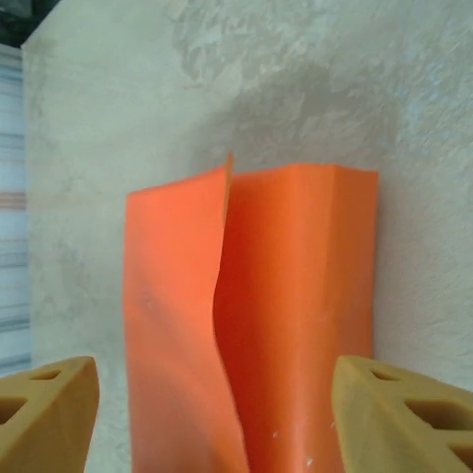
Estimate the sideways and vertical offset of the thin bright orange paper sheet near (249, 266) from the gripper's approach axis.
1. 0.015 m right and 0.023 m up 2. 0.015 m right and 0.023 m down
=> 2.
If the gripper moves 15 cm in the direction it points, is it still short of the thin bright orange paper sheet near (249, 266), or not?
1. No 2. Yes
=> 1.
